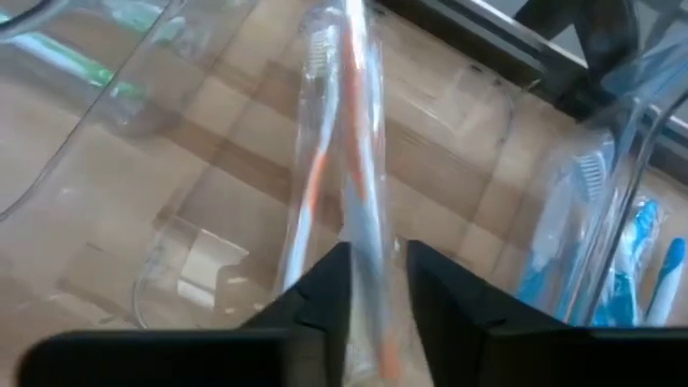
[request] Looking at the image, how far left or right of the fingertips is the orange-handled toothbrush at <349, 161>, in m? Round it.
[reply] 0.01 m left.
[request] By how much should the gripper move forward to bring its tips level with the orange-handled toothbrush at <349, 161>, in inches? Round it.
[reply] 3 in.
